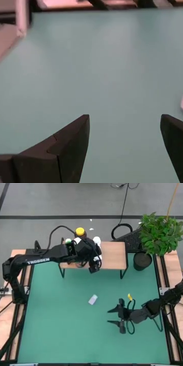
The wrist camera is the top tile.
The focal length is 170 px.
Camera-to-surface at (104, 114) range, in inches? 9.4
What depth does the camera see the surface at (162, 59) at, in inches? 12.8
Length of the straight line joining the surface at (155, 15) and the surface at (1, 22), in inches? 19.2
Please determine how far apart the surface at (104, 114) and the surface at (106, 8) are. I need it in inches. 16.8
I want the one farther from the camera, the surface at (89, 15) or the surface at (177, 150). surface at (89, 15)
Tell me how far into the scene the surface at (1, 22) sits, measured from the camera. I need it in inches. 21.8
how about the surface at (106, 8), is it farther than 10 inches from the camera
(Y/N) Y
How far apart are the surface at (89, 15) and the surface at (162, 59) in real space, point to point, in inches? 12.0
